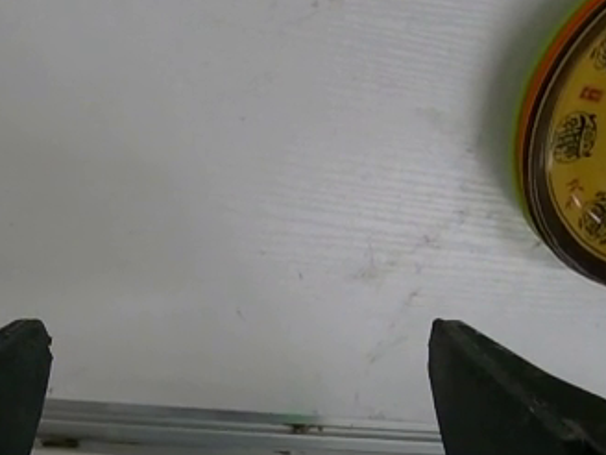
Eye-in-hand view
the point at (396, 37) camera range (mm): 305
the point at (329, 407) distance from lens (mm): 387
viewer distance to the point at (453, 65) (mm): 314
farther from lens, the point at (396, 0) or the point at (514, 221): point at (514, 221)
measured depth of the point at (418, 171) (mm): 333
